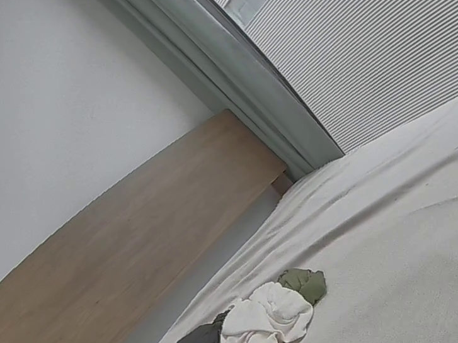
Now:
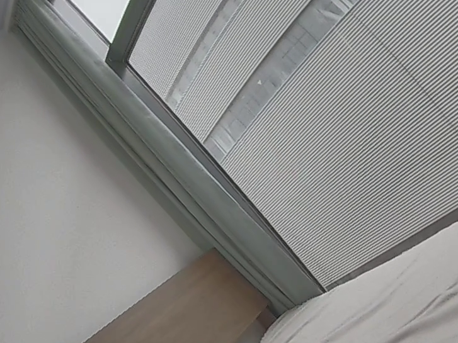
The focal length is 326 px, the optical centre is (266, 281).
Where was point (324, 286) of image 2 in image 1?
[346, 150]
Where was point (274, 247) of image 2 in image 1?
[294, 103]
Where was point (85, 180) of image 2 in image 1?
[86, 44]
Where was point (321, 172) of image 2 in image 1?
[348, 21]
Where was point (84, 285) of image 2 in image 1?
[90, 147]
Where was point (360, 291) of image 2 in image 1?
[389, 144]
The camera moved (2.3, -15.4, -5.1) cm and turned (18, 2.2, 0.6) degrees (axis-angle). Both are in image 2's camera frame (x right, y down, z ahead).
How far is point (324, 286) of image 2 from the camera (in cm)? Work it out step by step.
In image 1: (346, 150)
Lens distortion: too large to triangulate
Estimated depth: about 151.2 cm
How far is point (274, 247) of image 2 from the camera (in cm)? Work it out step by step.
In image 1: (294, 103)
Lens distortion: too large to triangulate
Estimated depth: about 142.7 cm
